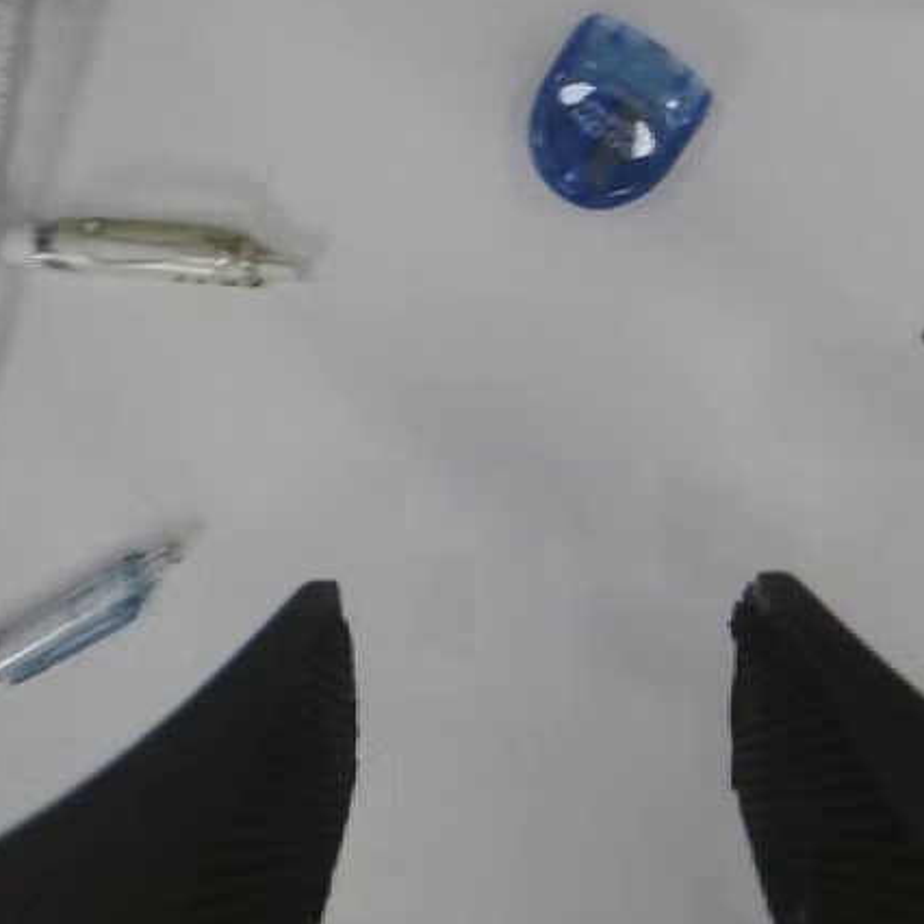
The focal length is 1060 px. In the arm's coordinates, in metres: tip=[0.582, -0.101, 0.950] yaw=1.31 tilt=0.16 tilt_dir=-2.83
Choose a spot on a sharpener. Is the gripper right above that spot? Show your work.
Sharpener: pixel (614, 111)
Going straight down, the gripper lands at: (579, 307)
Error right in the image ≈ 0.009 m
Error up in the image ≈ 0.049 m
Image right, in the arm's axes = (cos(yaw), sin(yaw)) = (cos(1.31), sin(1.31)) = (0.258, 0.966)
Image up, in the arm's axes = (-sin(yaw), cos(yaw)) = (-0.966, 0.258)
Move = error right × image right + error up × image up = 0.009 × (0.258, 0.966) + 0.049 × (-0.966, 0.258) = (-0.045, 0.021) m
Target = tip + move = (0.582, -0.101) + (-0.045, 0.021) = (0.537, -0.080) m
Distance to move = √((-0.045)² + 0.021²) = 0.050 m
Lined up (within 0.02 m)? 0.050 ≥ 0.02, so no
